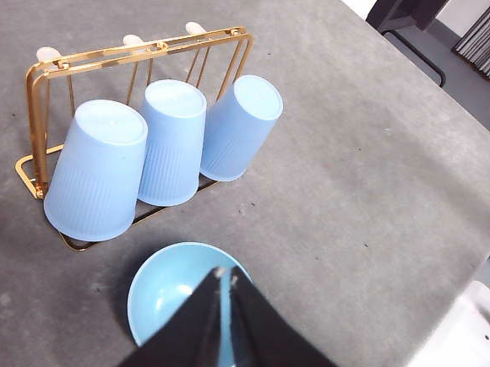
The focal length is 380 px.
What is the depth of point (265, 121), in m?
0.38
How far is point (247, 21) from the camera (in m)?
0.75
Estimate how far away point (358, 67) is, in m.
0.79
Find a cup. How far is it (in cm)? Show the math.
Position in the image: (90, 199)
Edge pixels: (79, 239), (124, 104)
Size in the image = √((124 - 79)² + (239 - 104)²) = 142 px
Real size ≈ 12.6 cm
Depth = focal length · real size / size in the image = 380 · 12.6 / 142 = 33.7 cm
